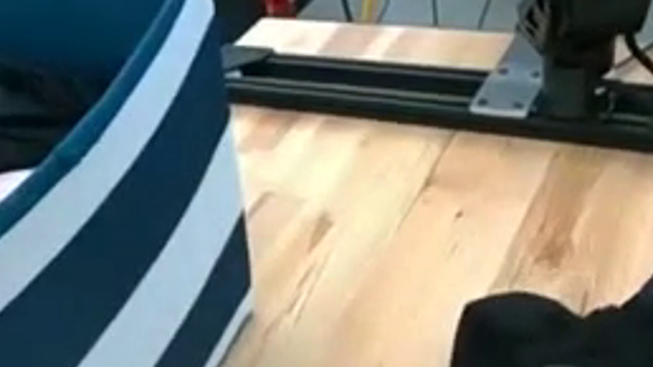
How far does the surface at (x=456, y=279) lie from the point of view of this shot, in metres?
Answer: 0.597 m
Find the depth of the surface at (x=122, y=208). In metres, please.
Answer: 0.363 m
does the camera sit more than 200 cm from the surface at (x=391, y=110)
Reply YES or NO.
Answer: NO
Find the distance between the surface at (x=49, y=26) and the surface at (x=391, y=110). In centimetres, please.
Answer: 35.4 cm
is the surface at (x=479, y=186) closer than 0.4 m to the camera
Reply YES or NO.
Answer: NO
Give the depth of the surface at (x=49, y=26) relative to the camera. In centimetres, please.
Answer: 53.0 cm
